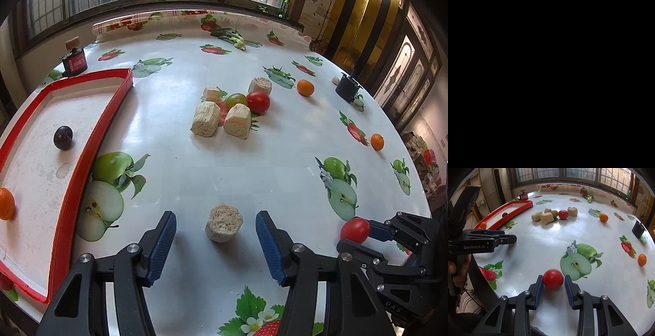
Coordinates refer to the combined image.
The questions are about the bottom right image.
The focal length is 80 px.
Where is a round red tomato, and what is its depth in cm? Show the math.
Location: (553, 279)
Opposite edges: (544, 272), (561, 286)
Apparent span = √((561 - 544)² + (286 - 272)²) = 22 px
Actual span ≈ 3.0 cm
Depth = focal length · actual span / apparent span = 80 · 3.0 / 22 = 10.9 cm
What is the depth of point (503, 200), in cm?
127.0
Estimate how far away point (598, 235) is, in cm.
18.5
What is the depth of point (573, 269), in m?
0.137
